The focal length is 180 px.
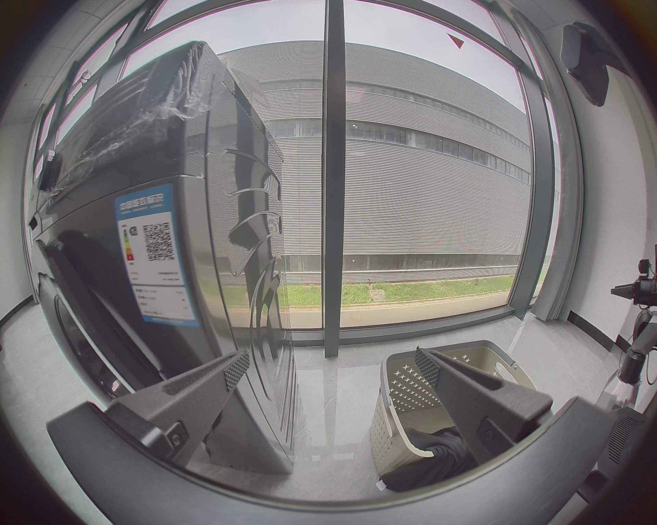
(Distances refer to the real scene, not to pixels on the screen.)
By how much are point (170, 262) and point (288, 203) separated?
655 mm

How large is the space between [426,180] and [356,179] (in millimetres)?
343

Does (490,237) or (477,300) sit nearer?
(490,237)

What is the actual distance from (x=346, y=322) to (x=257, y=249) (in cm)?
78.4

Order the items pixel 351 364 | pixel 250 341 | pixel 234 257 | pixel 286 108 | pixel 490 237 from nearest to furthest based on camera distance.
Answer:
pixel 234 257
pixel 250 341
pixel 286 108
pixel 351 364
pixel 490 237

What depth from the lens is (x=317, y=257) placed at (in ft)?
2.55

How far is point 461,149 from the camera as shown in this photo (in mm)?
672

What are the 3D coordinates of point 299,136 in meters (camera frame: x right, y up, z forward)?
(-0.114, 0.518, 0.628)

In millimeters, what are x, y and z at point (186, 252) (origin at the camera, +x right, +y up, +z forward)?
(-100, 7, 105)

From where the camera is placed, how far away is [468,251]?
85.4cm

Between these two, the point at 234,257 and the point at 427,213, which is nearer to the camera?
the point at 234,257

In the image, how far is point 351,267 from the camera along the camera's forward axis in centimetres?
83.4

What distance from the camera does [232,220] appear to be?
0.17 metres

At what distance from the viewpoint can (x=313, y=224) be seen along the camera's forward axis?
0.73 meters

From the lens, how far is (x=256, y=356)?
21.8 cm

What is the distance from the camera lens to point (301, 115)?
0.60m

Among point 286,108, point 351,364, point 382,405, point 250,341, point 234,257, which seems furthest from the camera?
point 351,364

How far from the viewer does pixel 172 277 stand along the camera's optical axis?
0.353ft

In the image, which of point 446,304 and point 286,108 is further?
point 446,304

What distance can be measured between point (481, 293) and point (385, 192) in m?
0.97

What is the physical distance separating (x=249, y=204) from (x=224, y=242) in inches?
3.37

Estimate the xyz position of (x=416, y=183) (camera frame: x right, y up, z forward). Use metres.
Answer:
(0.405, 0.362, 0.722)

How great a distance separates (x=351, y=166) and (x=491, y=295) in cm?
127.5
